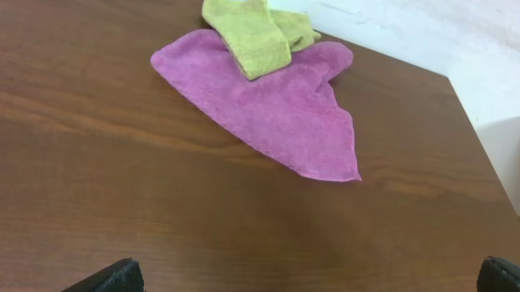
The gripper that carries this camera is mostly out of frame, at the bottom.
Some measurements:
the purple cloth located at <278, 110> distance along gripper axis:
38.8 cm.
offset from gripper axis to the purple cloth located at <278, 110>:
3.9 cm to the left / 6.8 cm down.
